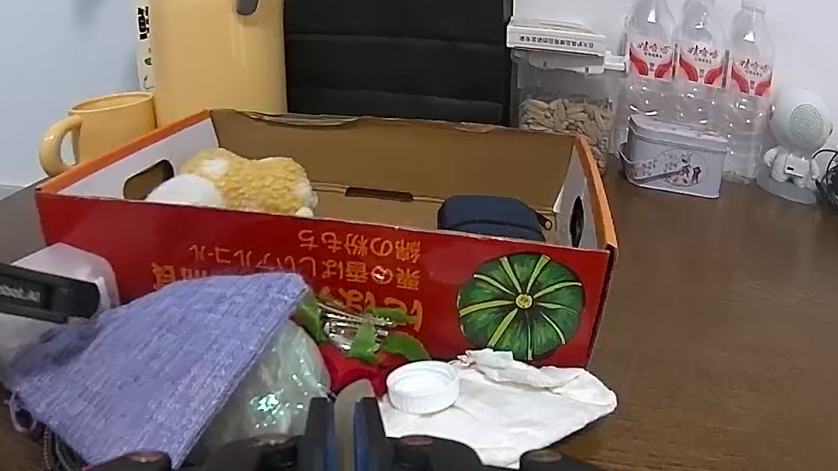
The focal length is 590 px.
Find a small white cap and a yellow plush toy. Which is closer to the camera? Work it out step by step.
Small white cap: pixel (426, 386), depth ≈ 23.7 cm
Yellow plush toy: pixel (258, 185), depth ≈ 40.8 cm
Depths: 23.7 < 40.8
Closer to the camera: small white cap
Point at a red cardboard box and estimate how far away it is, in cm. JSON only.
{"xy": [373, 246], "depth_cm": 27.5}
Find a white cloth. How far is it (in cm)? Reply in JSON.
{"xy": [514, 407], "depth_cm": 23.2}
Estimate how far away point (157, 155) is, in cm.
45.0
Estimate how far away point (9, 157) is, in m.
1.064
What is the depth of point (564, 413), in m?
0.228
